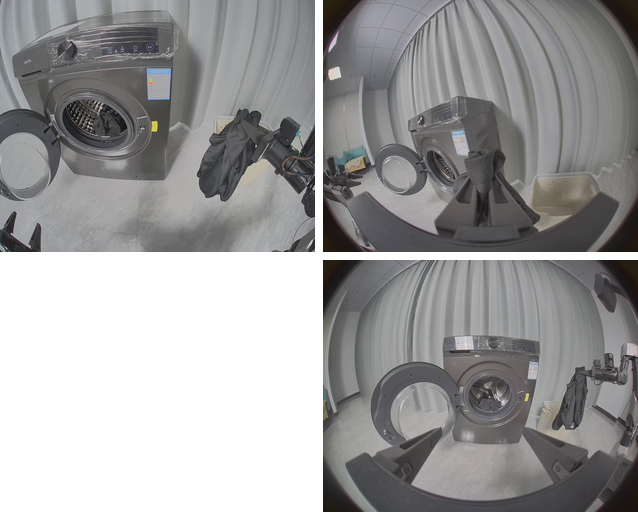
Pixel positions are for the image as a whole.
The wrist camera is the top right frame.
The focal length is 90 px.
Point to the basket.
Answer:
[564,191]

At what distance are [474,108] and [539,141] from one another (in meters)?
0.613

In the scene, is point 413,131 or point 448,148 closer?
point 448,148

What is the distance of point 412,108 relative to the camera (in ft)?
4.007

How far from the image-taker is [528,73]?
0.556 metres

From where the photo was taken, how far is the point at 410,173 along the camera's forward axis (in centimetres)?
47.6

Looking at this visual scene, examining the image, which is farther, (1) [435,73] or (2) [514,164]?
(1) [435,73]

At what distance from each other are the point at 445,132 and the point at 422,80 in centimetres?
120.3

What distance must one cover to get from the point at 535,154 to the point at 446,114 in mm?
754

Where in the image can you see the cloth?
(483, 167)

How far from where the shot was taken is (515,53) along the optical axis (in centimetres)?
51.2

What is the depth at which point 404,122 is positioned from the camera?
5.401 feet

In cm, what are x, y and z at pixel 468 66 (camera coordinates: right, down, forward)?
(-11.7, -57.5, 71.6)

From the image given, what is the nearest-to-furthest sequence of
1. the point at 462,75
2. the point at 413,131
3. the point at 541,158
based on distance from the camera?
1. the point at 413,131
2. the point at 541,158
3. the point at 462,75

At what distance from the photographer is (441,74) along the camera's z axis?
2.951 feet

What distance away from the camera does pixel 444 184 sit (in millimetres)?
530

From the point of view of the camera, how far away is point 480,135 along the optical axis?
41.4 centimetres

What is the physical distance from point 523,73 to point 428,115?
2.296ft

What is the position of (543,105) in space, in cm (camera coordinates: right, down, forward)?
(47.2, -15.4, 54.2)
